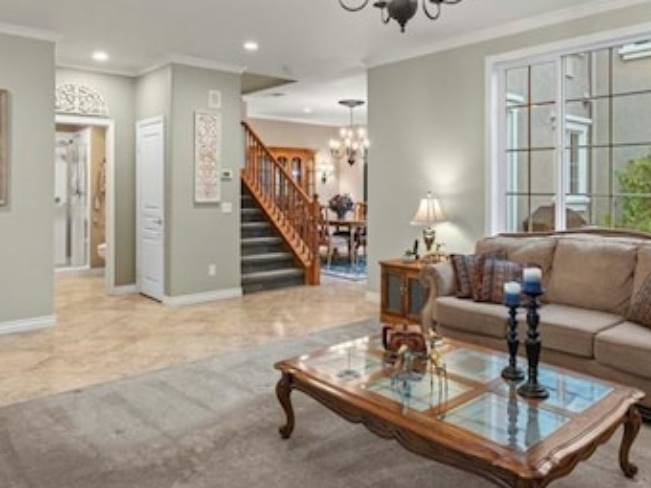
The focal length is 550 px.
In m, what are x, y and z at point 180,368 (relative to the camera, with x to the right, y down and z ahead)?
(-1.02, 0.88, 4.24)

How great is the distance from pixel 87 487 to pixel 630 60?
4503 millimetres

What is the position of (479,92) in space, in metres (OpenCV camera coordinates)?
(1.46, -1.43, 4.97)

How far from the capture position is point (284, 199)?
8.53 metres

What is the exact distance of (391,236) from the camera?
5.99 meters

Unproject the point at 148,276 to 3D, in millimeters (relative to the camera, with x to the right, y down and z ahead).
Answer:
(-2113, 356, 7011)

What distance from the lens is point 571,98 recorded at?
445 cm

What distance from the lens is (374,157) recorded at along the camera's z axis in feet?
20.0

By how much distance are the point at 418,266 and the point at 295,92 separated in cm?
486

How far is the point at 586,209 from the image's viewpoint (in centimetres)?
446

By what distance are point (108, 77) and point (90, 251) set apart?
3.25m

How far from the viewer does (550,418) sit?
7.42 ft

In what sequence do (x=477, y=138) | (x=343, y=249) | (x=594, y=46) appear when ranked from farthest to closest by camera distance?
(x=343, y=249), (x=477, y=138), (x=594, y=46)

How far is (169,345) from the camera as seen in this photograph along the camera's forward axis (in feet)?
16.1

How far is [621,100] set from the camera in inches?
164

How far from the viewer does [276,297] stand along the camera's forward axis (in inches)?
268

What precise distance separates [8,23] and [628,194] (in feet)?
18.1

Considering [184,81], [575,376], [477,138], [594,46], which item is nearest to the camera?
[575,376]

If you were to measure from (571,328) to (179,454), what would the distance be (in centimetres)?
232

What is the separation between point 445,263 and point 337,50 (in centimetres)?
274

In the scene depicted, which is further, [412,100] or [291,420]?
[412,100]

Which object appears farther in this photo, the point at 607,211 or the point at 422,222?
the point at 422,222

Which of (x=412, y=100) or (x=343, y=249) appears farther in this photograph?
(x=343, y=249)
